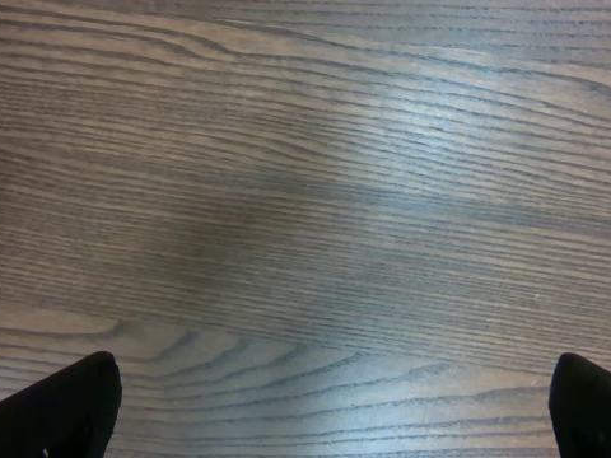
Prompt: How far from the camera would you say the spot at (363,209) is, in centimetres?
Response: about 21.7 centimetres

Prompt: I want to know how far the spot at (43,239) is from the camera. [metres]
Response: about 0.235 metres

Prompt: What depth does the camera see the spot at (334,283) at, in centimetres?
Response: about 22.5 centimetres

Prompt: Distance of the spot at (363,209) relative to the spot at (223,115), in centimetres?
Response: about 8.7 centimetres

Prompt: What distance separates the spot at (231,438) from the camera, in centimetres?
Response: about 24.5 centimetres

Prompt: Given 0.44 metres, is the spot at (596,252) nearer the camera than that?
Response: yes

